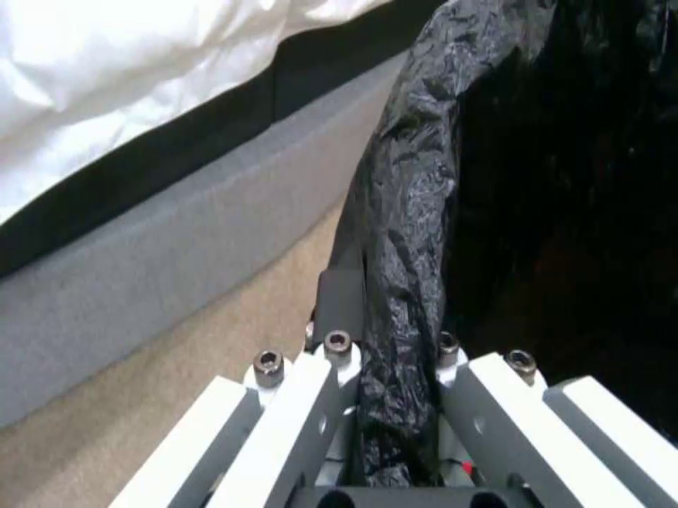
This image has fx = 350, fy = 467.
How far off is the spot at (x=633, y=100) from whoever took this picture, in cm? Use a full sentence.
The spot at (x=633, y=100) has a depth from the camera of 15.4 cm.
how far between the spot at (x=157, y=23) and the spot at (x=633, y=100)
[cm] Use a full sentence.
Measured point to point, the spot at (x=157, y=23) and the spot at (x=633, y=100) are 30.3 cm apart.
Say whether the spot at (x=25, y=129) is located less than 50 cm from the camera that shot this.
yep
